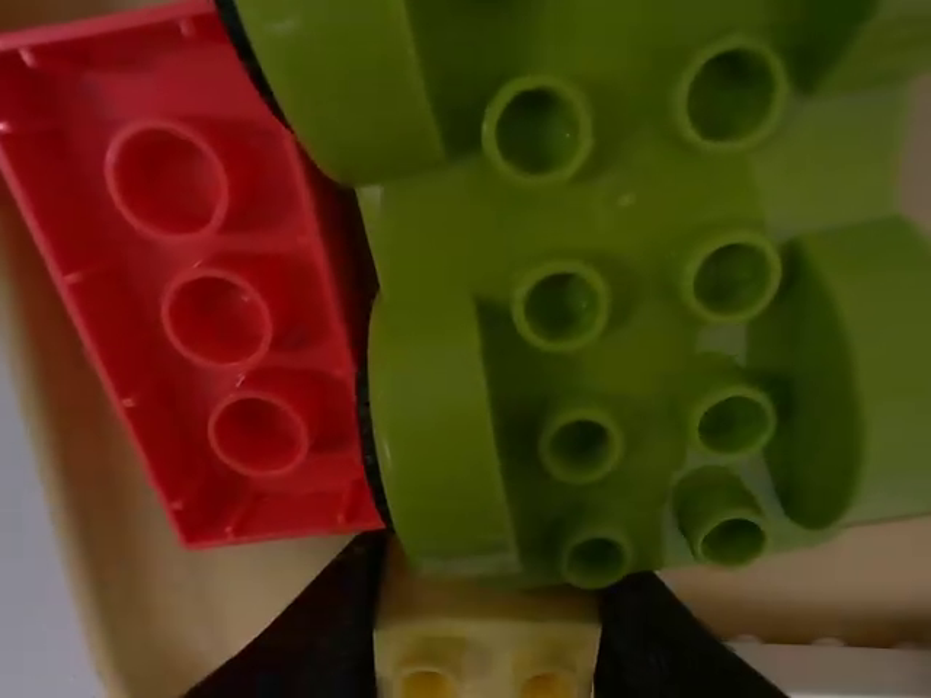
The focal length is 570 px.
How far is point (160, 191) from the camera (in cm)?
6.3
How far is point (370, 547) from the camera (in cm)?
8.3
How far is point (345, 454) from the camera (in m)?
0.077
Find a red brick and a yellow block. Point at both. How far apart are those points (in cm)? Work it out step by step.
Red brick: at (218, 290), depth ≈ 6.8 cm
Yellow block: at (486, 639), depth ≈ 7.2 cm
Gap across the image ≈ 5.5 cm
Depth gap = 7.2 − 6.8 = 0.4 cm
Distance = √(gap across the image² + depth gap²) = √(5.5² + 0.4²) = 5.5 cm
